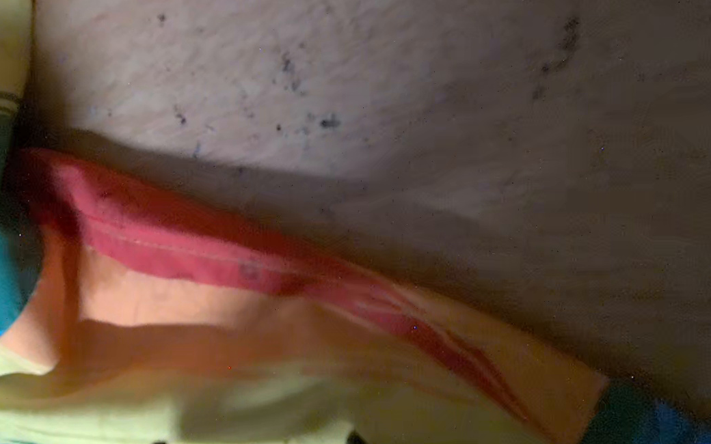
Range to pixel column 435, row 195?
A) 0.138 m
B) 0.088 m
B

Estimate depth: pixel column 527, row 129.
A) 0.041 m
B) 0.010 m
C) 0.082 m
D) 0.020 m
C

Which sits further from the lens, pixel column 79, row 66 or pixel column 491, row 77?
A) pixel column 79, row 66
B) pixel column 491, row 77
A

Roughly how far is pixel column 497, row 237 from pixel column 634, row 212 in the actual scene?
0.018 m

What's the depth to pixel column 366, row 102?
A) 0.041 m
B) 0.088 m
B

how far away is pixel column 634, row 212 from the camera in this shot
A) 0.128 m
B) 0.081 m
B

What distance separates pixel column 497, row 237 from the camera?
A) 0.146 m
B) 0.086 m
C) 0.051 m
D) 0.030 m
B

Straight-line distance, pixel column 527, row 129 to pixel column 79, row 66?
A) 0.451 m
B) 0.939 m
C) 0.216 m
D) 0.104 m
D

